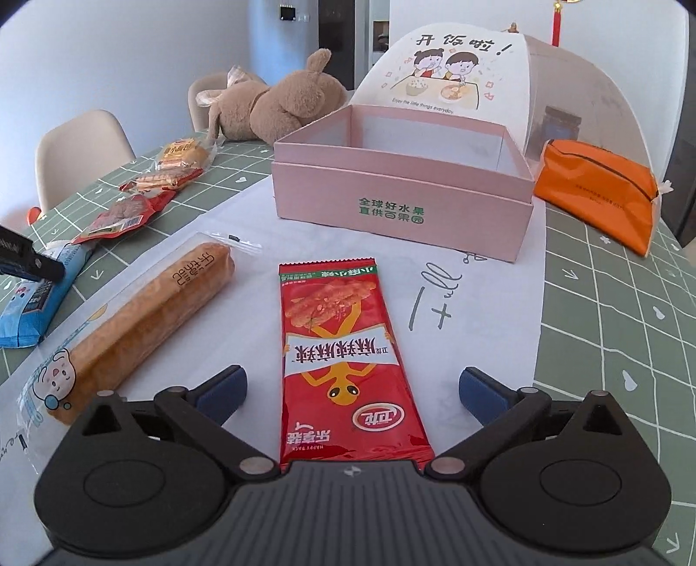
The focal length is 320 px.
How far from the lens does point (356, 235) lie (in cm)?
24.7

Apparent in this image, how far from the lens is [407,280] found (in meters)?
0.209

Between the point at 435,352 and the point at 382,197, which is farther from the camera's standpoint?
the point at 382,197

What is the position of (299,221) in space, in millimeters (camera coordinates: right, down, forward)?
(-43, -58, 262)

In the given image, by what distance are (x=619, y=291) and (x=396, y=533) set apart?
0.273m

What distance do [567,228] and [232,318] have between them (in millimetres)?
313

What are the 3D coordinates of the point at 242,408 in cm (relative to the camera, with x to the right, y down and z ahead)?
(-5.1, 5.5, 14.0)

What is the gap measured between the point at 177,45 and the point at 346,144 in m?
2.121

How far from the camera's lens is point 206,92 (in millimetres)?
433

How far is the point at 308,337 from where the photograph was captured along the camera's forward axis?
0.161 m

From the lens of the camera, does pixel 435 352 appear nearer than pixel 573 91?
Yes

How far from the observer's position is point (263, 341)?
0.560 ft

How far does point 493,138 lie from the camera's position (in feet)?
1.067

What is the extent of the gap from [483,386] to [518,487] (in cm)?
6.7

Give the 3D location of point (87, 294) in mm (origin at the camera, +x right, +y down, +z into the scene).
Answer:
(-214, 2, 199)

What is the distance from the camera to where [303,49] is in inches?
97.77

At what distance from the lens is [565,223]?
27.8 centimetres

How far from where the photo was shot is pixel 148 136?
5.254 ft

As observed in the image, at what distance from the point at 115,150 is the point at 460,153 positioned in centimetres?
118.3

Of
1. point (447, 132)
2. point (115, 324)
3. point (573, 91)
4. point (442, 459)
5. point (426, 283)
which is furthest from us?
point (573, 91)

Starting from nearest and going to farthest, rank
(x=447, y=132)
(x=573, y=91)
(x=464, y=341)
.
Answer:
(x=464, y=341)
(x=447, y=132)
(x=573, y=91)

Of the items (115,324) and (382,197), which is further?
(382,197)

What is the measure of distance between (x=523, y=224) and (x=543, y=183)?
0.156 m
